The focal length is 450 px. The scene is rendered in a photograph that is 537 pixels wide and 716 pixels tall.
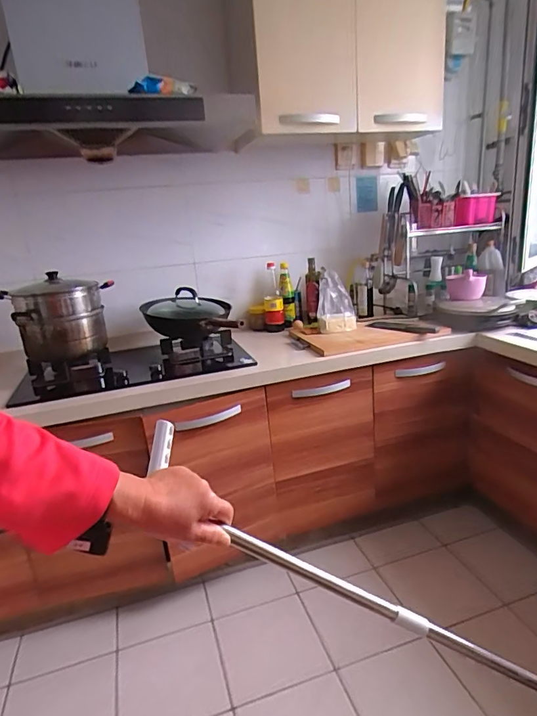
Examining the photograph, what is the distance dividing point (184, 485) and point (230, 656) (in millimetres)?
1076

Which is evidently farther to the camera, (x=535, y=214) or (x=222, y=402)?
(x=535, y=214)

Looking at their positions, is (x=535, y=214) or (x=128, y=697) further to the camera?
(x=535, y=214)

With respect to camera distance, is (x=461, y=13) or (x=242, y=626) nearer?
(x=242, y=626)

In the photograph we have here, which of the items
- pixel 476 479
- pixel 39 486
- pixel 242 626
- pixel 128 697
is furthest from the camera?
pixel 476 479

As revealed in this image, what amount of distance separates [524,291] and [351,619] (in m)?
1.419

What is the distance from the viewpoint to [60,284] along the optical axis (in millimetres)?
1383

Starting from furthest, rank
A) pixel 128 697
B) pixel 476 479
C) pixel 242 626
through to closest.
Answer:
pixel 476 479
pixel 242 626
pixel 128 697

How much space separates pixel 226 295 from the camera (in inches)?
75.24

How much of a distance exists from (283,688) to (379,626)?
317 millimetres

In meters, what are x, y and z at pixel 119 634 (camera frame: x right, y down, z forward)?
(-0.455, 0.842, 1.372)

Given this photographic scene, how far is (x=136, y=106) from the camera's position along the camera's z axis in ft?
3.612

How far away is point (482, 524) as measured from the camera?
68.75 inches

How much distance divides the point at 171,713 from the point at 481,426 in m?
1.356

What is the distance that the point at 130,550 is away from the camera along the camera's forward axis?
1.389 meters

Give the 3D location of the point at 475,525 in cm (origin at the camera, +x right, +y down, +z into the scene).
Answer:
(80.6, 65.0, 175.4)

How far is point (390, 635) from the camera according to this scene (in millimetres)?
1281

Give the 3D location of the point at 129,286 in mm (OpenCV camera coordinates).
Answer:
(-557, -288, 1807)

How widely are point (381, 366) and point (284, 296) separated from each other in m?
0.535

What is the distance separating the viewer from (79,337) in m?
1.391

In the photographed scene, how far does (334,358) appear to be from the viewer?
1.480 metres

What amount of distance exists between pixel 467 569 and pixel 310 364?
0.914 meters

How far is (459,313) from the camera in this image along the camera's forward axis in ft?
5.496
